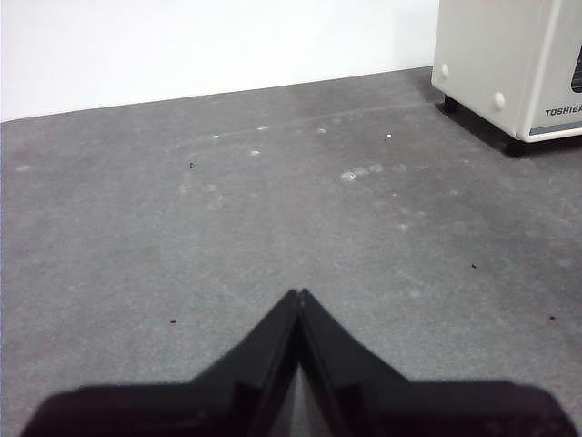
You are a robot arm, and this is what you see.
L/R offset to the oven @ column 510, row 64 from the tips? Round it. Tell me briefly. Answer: 21 cm to the right, approximately.
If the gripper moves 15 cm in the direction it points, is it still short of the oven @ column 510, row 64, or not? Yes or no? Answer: Yes.
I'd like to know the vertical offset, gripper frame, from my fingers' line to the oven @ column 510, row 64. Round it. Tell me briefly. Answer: Move 7 cm up.
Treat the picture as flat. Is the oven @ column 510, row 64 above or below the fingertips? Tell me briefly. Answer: The oven @ column 510, row 64 appears above the fingertips in the picture.
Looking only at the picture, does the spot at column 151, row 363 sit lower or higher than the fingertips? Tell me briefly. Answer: The spot at column 151, row 363 is lower in the picture.
